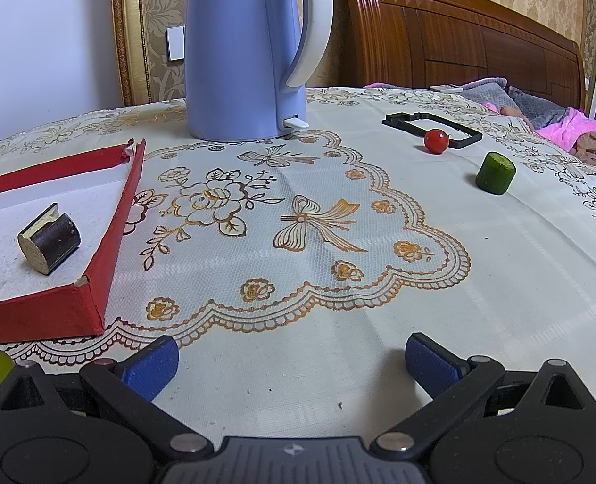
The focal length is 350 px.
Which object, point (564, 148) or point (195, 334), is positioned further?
point (564, 148)

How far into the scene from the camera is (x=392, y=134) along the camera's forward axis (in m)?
0.398

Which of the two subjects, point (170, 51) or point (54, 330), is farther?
point (170, 51)

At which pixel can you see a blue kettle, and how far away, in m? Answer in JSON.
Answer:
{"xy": [245, 45], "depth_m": 0.317}

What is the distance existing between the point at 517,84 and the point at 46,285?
5.528 ft

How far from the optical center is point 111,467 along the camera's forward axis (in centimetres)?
4.3

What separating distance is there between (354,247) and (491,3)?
1.502 m

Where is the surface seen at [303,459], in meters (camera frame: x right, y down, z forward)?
(0.001, 0.036, 0.051)

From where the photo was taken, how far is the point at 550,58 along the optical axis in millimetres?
1292

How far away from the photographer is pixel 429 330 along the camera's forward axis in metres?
0.161

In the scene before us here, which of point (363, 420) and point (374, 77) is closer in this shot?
point (363, 420)

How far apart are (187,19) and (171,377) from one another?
372mm

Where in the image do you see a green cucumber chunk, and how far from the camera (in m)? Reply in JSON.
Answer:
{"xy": [496, 173], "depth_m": 0.274}

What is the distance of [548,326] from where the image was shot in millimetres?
157

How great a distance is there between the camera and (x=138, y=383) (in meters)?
0.093

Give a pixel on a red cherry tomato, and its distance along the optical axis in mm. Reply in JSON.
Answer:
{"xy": [436, 141], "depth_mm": 345}

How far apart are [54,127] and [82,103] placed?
35.6 cm

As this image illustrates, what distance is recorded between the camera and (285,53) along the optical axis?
331mm

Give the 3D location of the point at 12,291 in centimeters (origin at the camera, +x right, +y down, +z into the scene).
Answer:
(-18.8, 3.1, 17.4)

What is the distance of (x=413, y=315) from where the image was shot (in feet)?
0.554
